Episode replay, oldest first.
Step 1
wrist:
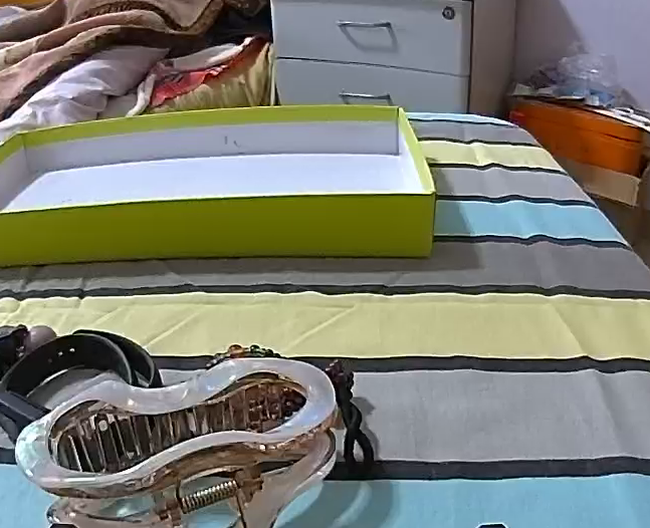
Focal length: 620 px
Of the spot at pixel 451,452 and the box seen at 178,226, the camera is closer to the spot at pixel 451,452.
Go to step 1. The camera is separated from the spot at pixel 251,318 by 10.0 inches.
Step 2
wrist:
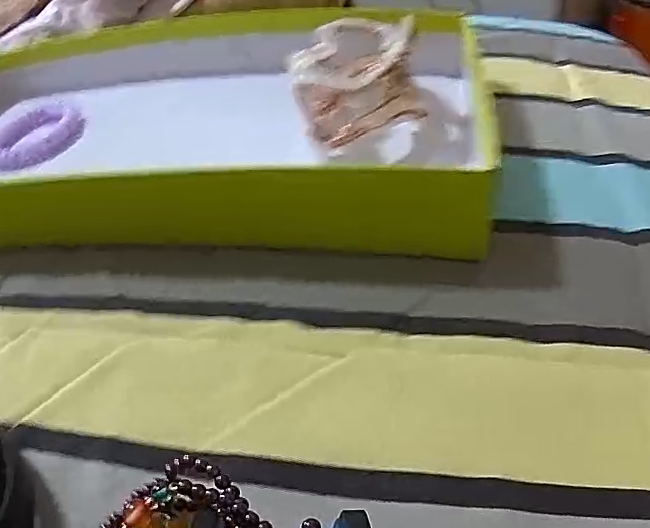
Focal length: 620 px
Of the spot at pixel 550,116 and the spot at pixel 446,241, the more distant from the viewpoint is the spot at pixel 550,116.
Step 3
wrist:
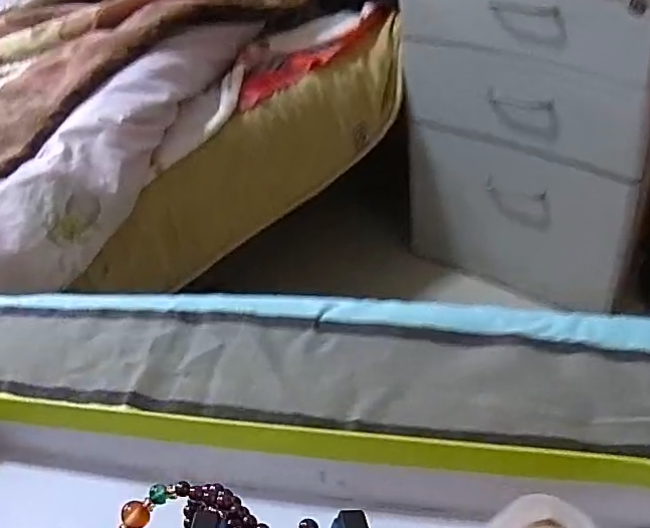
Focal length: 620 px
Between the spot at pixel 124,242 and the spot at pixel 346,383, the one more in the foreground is the spot at pixel 346,383.
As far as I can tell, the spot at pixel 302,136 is 33.2 inches from the camera.
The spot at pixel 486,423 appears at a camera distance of 8.6 inches.
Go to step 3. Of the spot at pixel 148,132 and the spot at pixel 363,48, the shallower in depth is the spot at pixel 148,132.
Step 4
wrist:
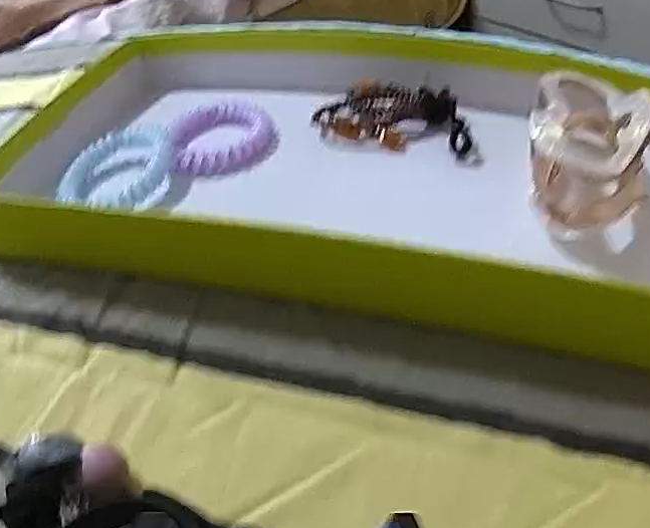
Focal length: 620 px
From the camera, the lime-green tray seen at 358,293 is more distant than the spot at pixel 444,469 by 1.3 inches.
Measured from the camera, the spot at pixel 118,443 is 6.3 inches away.
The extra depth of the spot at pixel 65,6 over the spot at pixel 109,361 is 20.0 inches.
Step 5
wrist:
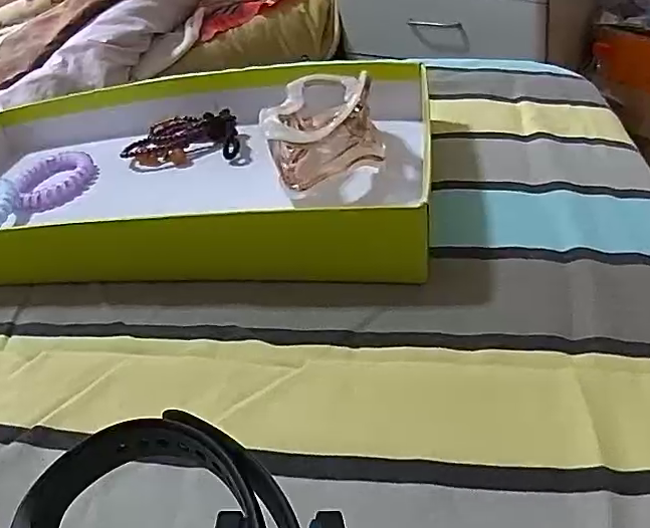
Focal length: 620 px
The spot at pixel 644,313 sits 8.0 inches from the camera.
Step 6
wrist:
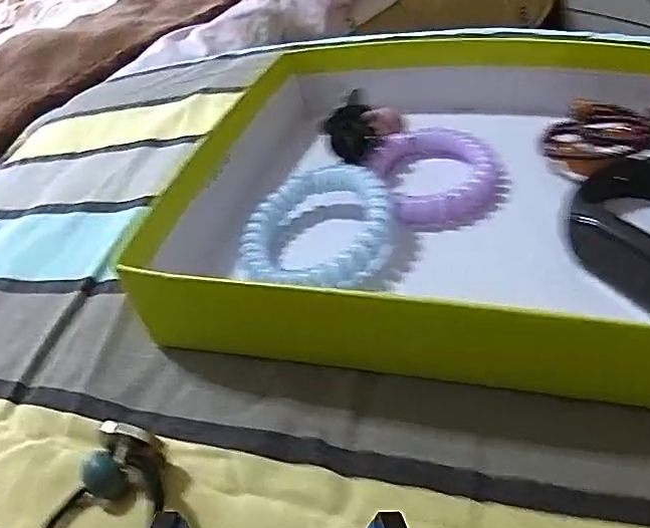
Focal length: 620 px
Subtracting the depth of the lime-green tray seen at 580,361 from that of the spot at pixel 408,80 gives 5.0 inches.
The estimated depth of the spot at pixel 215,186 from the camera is 8.7 inches.
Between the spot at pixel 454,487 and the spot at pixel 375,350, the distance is 1.6 inches.
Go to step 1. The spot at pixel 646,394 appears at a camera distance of 8.3 inches.
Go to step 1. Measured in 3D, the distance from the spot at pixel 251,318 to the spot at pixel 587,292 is 6.1 inches.
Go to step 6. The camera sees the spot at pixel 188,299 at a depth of 6.5 inches.
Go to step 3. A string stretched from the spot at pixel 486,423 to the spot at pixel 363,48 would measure 31.1 inches.
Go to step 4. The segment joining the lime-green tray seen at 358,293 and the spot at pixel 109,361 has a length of 3.1 inches.
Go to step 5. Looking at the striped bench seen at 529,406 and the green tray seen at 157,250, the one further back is the green tray.
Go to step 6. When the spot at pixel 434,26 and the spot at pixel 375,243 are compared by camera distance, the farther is the spot at pixel 434,26.
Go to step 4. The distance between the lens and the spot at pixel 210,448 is 6.2 inches.
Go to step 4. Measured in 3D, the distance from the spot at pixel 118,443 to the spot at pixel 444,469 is 3.5 inches.
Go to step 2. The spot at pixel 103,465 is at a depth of 5.6 inches.
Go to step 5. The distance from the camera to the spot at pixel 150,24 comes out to 34.3 inches.
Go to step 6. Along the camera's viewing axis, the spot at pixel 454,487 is 5.3 inches out.
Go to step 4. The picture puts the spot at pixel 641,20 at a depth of 31.9 inches.
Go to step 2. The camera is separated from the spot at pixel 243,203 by 7.4 inches.
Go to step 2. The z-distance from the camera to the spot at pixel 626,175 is 9.0 inches.
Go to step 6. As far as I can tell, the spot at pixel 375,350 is 6.1 inches from the camera.
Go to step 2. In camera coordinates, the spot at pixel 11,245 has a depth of 8.5 inches.
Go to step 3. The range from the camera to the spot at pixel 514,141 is 34.5 inches.
